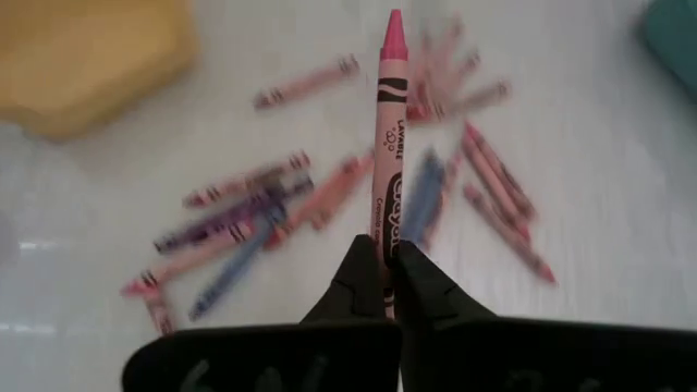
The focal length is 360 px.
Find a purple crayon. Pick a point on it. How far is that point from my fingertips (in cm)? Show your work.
Where the fingertips would meet: at (385, 257), depth ≈ 10.9 cm
Purple crayon: at (289, 188), depth ≈ 26.0 cm
Ahead = object depth - fingertip depth = 26.0 - 10.9 = 15.1 cm
Right of the fingertips ≈ -5.6 cm
Down from the fingertips ≈ -2.5 cm
Straight-line distance = √(ahead² + right² + down²) = √(15.1² + (-5.6)² + (-2.5)²) = 16.3 cm
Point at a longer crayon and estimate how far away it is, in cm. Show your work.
Location: (243, 184)
Edges: (185, 205), (308, 159)
Size in pixels = √((308 - 185)² + (205 - 159)²) = 131 px
Real size ≈ 9.5 cm
Depth = focal length × real size / size in pixels = 360 × 9.5 / 131 = 26.1 cm
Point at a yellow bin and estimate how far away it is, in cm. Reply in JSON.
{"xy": [93, 50], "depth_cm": 26.8}
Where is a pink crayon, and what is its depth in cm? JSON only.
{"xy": [344, 69], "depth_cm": 31.8}
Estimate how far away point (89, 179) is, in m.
0.25
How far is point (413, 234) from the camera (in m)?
0.25
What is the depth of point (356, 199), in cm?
26.9
